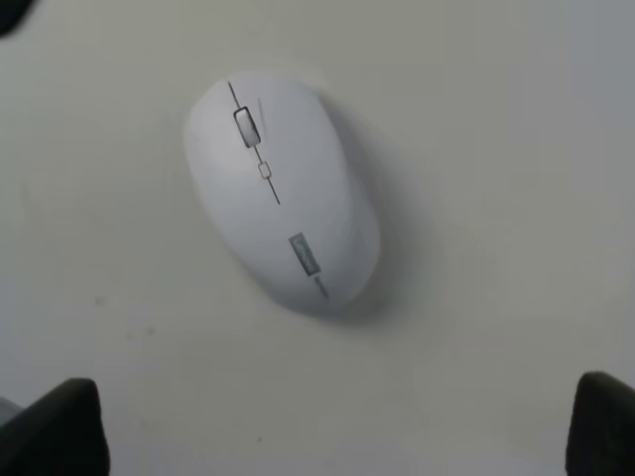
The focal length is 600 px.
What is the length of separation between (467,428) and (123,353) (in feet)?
0.540

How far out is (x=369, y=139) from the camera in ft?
0.861

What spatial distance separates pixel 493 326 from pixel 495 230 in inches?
1.73

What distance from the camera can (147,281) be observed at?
0.275 metres

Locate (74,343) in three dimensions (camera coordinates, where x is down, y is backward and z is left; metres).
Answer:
(0.049, -0.284, 0.114)

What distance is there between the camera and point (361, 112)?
0.261 meters

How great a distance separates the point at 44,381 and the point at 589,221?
26.0 cm

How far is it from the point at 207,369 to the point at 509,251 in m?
0.148

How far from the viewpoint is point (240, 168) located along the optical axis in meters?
0.234

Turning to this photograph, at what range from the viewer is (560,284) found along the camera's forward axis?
0.885 feet

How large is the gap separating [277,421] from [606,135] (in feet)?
0.641

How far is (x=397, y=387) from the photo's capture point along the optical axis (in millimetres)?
282

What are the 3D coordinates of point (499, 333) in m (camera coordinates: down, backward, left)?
(0.043, -0.274, -0.081)

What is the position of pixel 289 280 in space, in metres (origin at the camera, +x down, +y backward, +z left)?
(0.016, -0.235, 0.012)

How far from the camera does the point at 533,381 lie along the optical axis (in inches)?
10.93

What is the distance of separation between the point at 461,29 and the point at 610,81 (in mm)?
66

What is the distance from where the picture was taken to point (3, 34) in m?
0.257

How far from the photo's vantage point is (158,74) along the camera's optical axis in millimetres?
259
